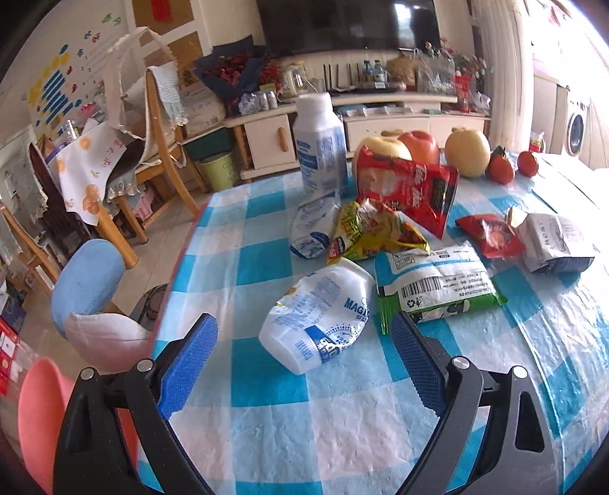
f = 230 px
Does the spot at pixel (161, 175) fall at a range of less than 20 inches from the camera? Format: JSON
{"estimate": false}
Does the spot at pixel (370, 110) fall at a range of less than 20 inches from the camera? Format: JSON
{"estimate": false}
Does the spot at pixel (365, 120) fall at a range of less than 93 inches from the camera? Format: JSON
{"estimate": true}
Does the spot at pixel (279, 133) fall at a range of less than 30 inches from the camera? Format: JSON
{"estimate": false}
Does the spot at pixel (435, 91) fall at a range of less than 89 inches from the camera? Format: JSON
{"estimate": true}
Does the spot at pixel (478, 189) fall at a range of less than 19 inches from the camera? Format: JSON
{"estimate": true}
